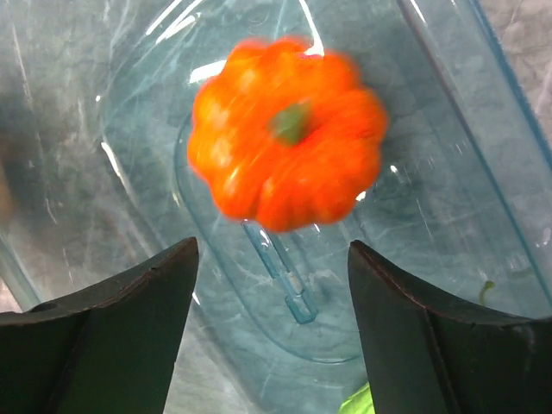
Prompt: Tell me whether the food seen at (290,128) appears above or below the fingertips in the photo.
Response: Above

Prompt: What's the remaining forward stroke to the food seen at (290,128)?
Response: 1.9 centimeters

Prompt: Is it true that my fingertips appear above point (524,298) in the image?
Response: Yep

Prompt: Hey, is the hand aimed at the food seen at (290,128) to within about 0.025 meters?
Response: Nope

